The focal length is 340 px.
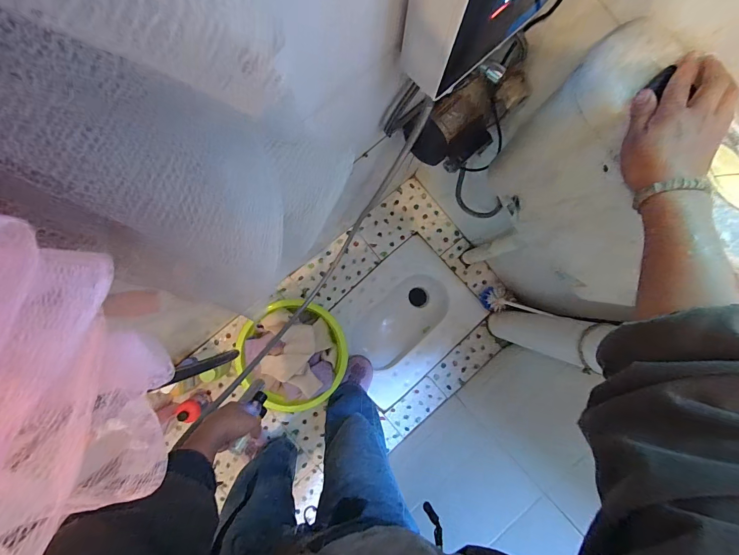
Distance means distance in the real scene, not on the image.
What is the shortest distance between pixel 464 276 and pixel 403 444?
646 mm

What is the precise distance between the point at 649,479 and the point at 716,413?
0.059 metres

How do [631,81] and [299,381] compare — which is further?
[299,381]

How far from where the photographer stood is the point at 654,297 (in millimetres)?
301

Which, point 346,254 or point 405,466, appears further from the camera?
point 346,254

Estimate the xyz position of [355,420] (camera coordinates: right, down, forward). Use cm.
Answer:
(-3.3, 34.7, 82.4)

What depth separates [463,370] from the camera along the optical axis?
1264 millimetres

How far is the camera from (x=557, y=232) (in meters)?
0.588

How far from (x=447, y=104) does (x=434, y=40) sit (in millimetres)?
297

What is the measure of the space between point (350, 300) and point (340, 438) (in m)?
0.556

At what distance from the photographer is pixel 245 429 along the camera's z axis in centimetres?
52.3

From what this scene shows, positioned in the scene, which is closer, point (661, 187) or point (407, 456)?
point (661, 187)

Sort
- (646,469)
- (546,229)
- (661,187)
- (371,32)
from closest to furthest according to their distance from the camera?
(646,469)
(661,187)
(371,32)
(546,229)

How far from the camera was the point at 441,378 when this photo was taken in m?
1.266

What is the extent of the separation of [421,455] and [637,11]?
1145mm

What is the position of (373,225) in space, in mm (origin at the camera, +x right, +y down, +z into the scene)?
(16, -193, 1265)

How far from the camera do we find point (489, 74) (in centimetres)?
52.9

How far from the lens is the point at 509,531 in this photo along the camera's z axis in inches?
24.96

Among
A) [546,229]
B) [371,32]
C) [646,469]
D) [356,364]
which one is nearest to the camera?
[646,469]

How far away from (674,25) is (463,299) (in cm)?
100.1

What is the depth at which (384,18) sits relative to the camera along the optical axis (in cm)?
33.6

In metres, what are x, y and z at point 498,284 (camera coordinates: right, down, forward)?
(0.475, 0.025, 1.251)

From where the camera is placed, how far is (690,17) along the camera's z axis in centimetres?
35.0
